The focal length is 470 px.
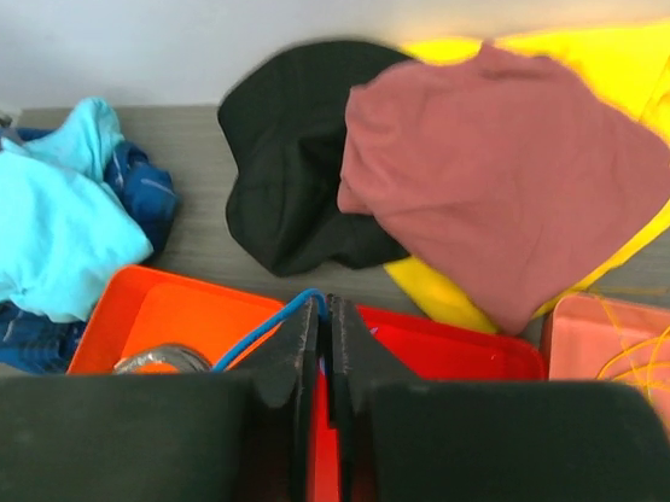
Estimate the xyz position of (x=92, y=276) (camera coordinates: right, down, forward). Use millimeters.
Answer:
(-216, 23, 418)

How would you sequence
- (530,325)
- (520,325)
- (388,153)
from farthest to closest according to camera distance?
(530,325), (520,325), (388,153)

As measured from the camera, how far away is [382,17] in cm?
39.4

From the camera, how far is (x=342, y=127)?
38.2cm

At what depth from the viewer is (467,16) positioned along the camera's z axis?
37.9 cm

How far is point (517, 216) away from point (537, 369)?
4.37 inches

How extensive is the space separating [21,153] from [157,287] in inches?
7.15

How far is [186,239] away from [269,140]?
0.512 ft

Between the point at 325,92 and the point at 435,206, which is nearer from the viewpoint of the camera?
the point at 435,206

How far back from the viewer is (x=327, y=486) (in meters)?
0.369

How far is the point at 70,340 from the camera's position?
0.448 m

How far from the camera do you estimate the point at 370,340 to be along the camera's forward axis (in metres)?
0.104

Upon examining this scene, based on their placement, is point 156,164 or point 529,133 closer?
point 529,133

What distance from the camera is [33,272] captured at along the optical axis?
1.342 feet

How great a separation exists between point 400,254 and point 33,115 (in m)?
0.542

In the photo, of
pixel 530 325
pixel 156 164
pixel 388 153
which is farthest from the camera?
pixel 156 164

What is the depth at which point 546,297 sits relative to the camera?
1.087 ft

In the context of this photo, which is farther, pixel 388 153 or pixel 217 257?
pixel 217 257

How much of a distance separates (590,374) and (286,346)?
13.27 inches

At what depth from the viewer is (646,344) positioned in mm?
353

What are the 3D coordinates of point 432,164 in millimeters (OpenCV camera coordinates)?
(64, -56, 308)

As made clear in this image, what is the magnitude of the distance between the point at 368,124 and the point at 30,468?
295 mm

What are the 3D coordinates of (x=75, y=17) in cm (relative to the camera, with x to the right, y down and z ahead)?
(-25.0, -22.5, 45.2)
